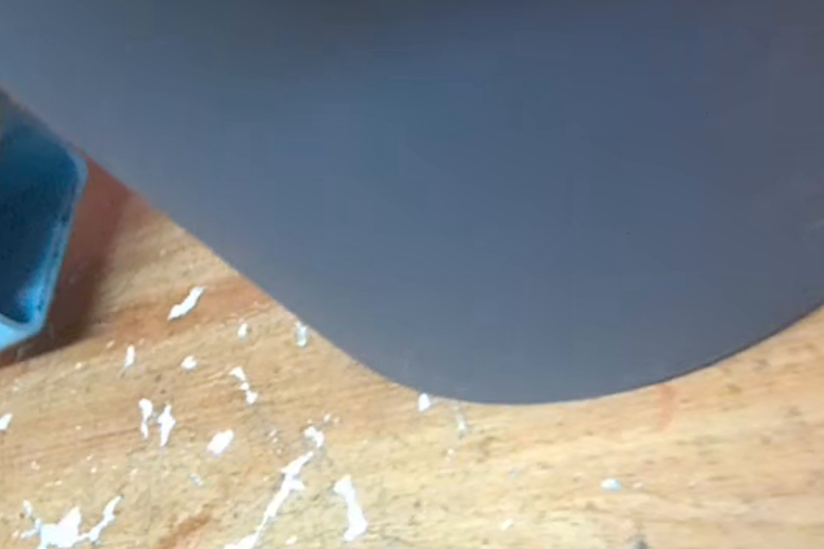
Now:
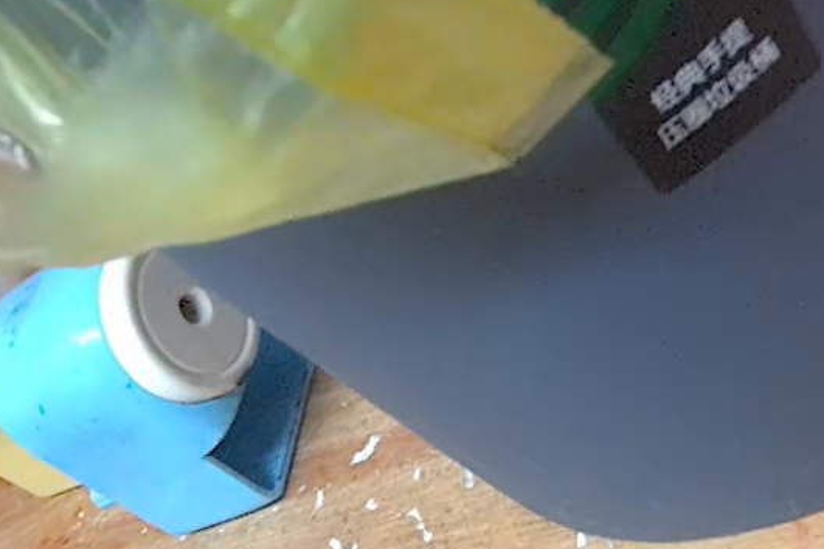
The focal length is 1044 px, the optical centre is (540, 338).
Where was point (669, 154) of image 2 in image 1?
out of view
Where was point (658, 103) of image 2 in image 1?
out of view
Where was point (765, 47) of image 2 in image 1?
out of view
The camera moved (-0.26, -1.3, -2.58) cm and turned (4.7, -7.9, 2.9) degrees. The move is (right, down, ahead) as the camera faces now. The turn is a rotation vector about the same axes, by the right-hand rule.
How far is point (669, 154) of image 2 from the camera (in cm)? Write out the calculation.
Same point in image 1: out of view, so can't triangulate
Depth by eye ≈ 14.0 cm
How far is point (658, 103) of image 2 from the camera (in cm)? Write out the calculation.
Same point in image 1: out of view, so can't triangulate
Depth by eye ≈ 13.4 cm
